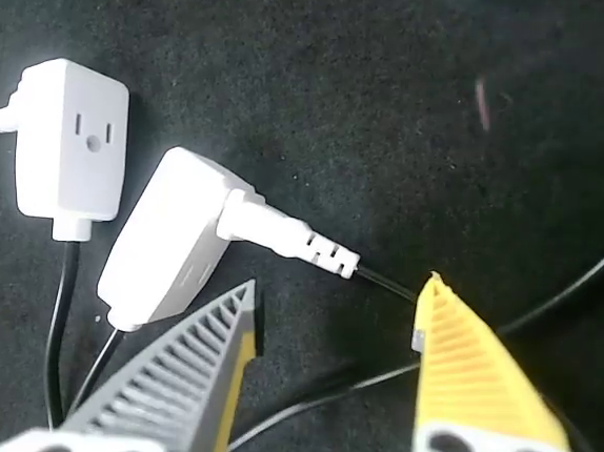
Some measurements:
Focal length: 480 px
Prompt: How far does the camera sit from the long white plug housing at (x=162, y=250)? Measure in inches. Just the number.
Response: 5.1

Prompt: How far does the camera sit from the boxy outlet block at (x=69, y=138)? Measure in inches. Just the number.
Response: 5.7

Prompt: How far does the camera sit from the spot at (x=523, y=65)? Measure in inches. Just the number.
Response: 5.2

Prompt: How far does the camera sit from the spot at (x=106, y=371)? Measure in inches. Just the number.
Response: 6.4

